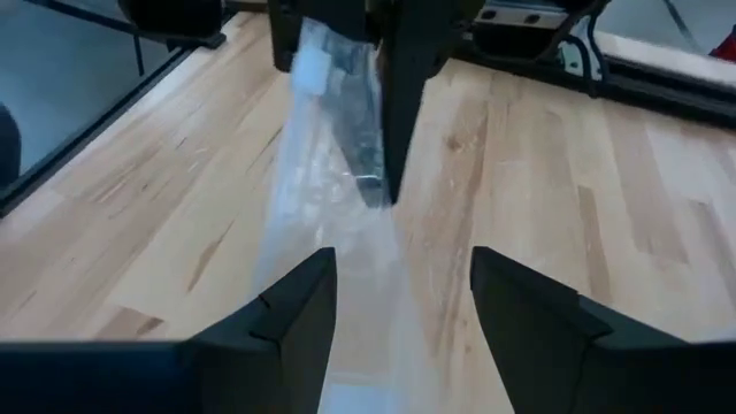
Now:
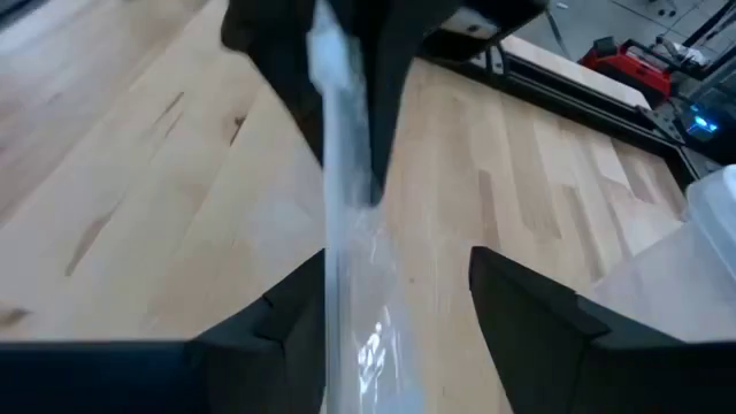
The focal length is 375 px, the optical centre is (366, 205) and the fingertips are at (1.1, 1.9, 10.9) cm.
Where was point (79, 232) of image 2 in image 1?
[198, 256]
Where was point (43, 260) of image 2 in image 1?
[170, 278]
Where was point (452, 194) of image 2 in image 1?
[547, 215]
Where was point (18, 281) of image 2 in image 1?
[153, 295]
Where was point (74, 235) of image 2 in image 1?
[193, 258]
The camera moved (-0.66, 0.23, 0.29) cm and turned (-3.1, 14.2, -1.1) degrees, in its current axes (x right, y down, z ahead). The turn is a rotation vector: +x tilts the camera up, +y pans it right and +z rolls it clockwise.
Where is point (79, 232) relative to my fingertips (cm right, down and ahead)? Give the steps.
Same point in image 1: (198, 256)
Lens distortion: small
With the camera's turn undone = (198, 256) rotated by (3.1, -14.2, 1.1) degrees = (70, 237)
Shift in x = 70 - 79 = -9 px, too small to triangulate
Depth ≈ 21.3 cm
Right of the camera ≈ -16.5 cm
Down from the camera ≈ 1.6 cm
Offset = (right, down, depth) - fingertips = (-16.5, 1.6, 21.3) - (1.1, 1.9, 10.9) = (-17.6, -0.3, 10.4) cm
Between the fingers? no
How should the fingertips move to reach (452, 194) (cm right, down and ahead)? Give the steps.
Same point in image 1: (547, 215)
Lens distortion: small
With the camera's turn undone = (547, 215) rotated by (3.1, -14.2, 1.1) degrees = (443, 197)
Shift in x = 443 - 452 = -9 px, too small to triangulate
Depth ≈ 33.8 cm
Right of the camera = (x - centre x) * depth / focal length = (452 - 366) * 33.8 / 375 = 7.8 cm
Down from the camera = (y - centre y) * depth / focal length = (194 - 205) * 33.8 / 375 = -1.0 cm
Offset = (right, down, depth) - fingertips = (7.8, -1.0, 33.8) - (1.1, 1.9, 10.9) = (6.7, -2.9, 22.9) cm
Between the fingers? no
